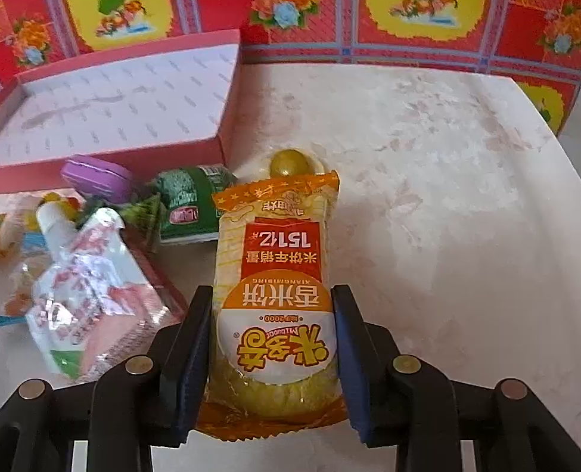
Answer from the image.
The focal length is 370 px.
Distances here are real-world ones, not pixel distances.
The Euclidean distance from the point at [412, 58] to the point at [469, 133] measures 5 inches.
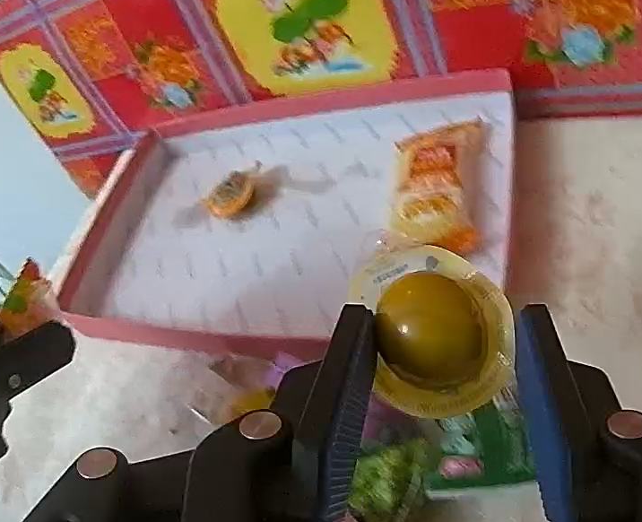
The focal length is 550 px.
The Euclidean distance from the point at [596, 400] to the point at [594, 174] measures 9 inches.
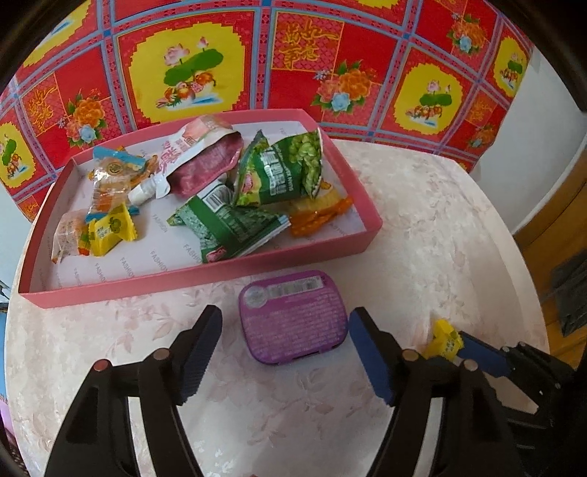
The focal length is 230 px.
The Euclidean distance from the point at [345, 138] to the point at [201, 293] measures 10 inches.
